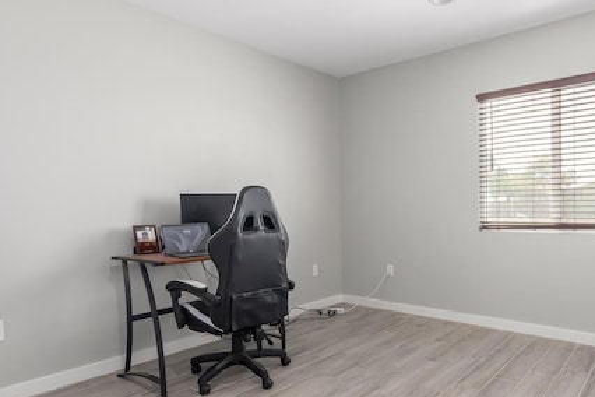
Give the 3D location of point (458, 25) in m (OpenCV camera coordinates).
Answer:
(1.31, -1.40, 3.37)

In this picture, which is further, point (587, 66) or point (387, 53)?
point (387, 53)

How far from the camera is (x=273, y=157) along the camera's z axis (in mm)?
4165

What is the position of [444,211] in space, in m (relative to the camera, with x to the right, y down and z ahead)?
(1.40, 0.13, 3.92)

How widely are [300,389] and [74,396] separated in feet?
4.34

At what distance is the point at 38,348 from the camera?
2.75 m

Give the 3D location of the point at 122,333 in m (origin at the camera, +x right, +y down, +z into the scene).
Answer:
(-1.19, 0.93, 3.11)

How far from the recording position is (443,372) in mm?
2680

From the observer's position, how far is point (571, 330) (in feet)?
10.2

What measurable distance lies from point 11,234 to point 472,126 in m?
3.49

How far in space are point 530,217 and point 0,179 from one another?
3.70 metres

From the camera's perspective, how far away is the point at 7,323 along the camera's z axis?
2.66 m

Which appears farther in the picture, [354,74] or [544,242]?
[354,74]

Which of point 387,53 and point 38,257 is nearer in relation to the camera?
point 38,257

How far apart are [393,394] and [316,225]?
2340mm

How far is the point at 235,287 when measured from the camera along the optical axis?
252 centimetres

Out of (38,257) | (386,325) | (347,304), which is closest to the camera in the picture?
(38,257)

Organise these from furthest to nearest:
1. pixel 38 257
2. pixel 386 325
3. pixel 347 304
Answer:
1. pixel 347 304
2. pixel 386 325
3. pixel 38 257

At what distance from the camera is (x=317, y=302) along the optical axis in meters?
4.49

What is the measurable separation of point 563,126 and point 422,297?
198 cm

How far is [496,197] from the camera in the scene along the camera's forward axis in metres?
3.60

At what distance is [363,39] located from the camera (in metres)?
3.73

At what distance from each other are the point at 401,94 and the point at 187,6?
7.00 ft
